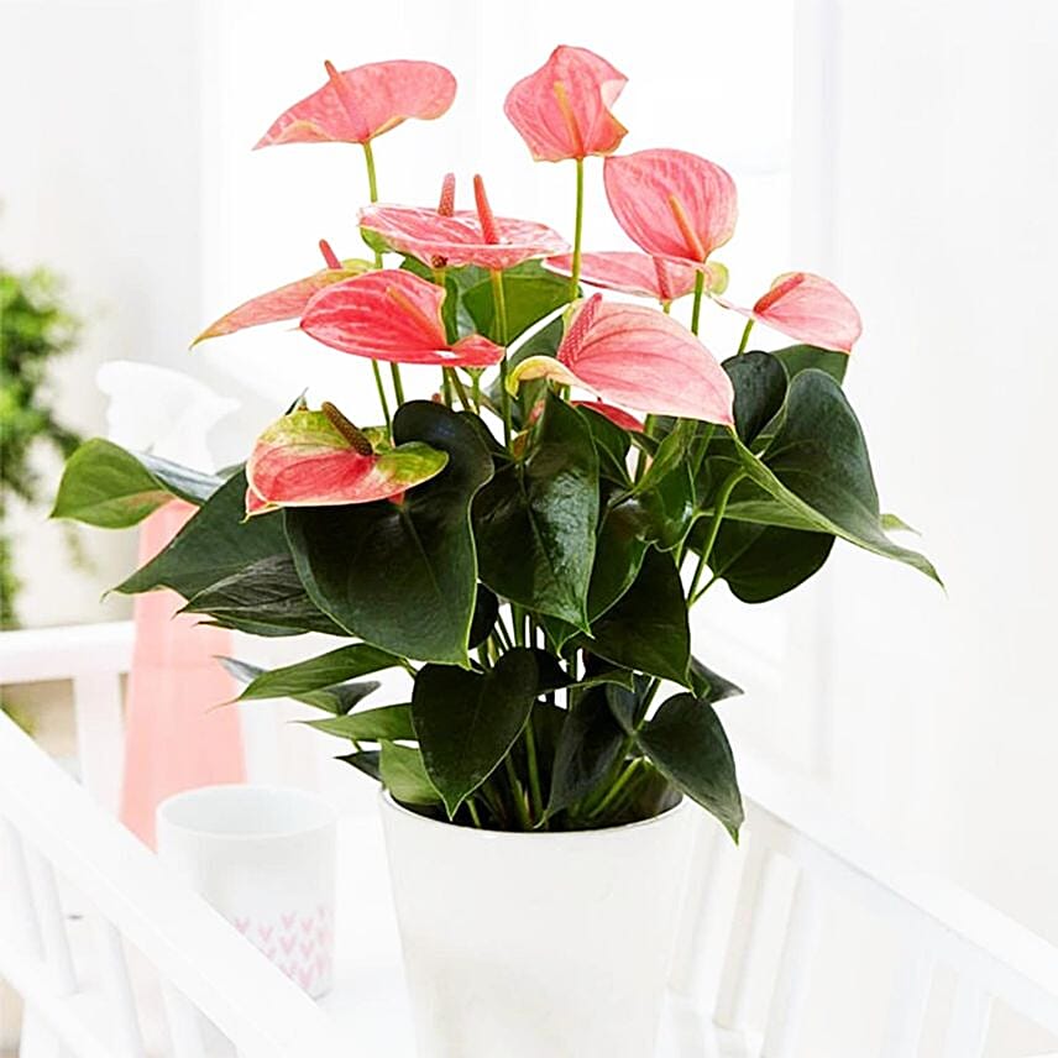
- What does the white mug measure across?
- 8 cm.
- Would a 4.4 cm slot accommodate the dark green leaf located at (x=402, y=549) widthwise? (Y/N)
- N.
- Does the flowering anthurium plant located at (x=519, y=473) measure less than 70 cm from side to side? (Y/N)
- Y.
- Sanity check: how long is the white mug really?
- 12 cm.
